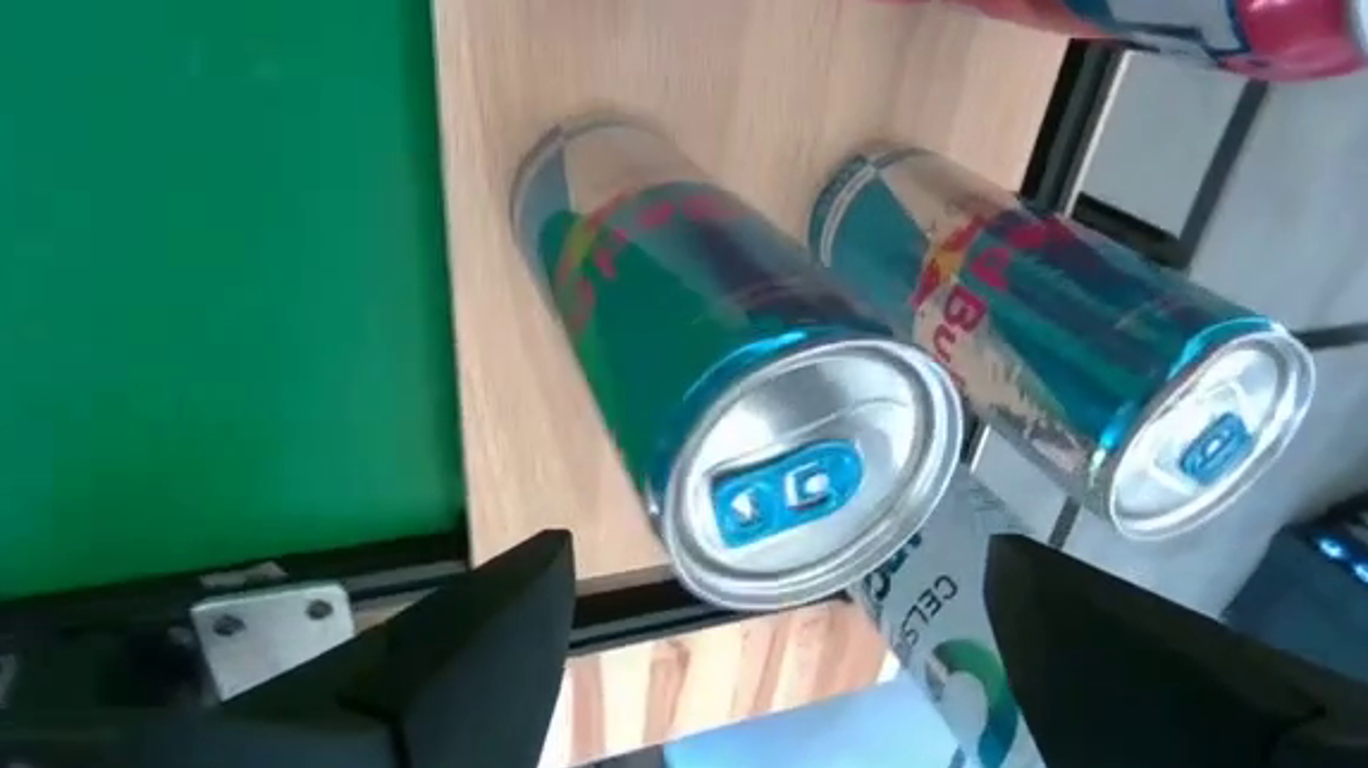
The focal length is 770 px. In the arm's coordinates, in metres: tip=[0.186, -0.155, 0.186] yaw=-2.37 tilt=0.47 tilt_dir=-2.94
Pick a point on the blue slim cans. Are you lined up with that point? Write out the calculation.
Blue slim cans: at (760, 442)
Going straight down, the gripper lands at: (750, 510)
Error right in the image ≈ 0.002 m
Error up in the image ≈ 0.012 m
Image right, in the arm's axes = (cos(yaw), sin(yaw)) = (cos(-2.37), sin(-2.37)) = (-0.717, -0.697)
Image up, in the arm's axes = (-sin(yaw), cos(yaw)) = (0.697, -0.717)
Move = error right * image right + error up * image up = 0.002 * (-0.717, -0.697) + 0.012 * (0.697, -0.717) = (0.007, -0.010) m
New position = tip + move = (0.186, -0.155) + (0.007, -0.010) = (0.193, -0.165) m
Length of the move = sqrt(0.007^2 + (-0.010)^2) = 0.012 m
Lined up (within 0.02 m)? 0.012 < 0.02, so yes
